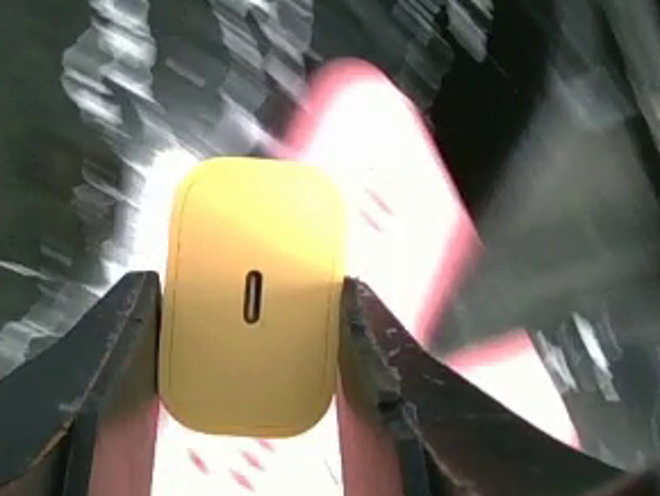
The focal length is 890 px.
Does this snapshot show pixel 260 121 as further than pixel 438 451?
Yes

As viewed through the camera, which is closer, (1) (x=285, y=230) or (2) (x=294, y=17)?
(1) (x=285, y=230)

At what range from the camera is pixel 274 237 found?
5.41 inches

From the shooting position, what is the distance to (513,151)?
0.31 metres

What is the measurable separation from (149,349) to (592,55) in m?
0.17

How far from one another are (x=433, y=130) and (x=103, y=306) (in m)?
0.19

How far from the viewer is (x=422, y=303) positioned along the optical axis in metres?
0.27

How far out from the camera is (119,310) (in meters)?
0.13

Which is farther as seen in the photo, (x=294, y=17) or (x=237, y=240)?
(x=294, y=17)

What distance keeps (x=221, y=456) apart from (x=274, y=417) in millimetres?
130

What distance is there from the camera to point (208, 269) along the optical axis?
136 millimetres

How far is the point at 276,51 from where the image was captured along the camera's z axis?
11.02 inches

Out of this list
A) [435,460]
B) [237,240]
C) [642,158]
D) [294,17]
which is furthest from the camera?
[294,17]

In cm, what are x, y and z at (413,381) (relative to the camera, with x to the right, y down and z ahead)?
(0.9, 1.5, 10.2)

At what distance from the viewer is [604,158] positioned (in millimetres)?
252

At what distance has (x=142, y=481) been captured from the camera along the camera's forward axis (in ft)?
0.41

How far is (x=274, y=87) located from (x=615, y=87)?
102 mm

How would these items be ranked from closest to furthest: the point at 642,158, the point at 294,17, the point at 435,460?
the point at 435,460
the point at 642,158
the point at 294,17

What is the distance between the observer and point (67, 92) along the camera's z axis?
10.15 inches

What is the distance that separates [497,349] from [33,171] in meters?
0.15

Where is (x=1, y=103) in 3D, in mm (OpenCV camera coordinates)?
(-96, -42, 251)

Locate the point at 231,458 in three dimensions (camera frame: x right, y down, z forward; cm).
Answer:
(-2.9, 6.2, 26.3)

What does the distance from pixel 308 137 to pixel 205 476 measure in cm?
10.4
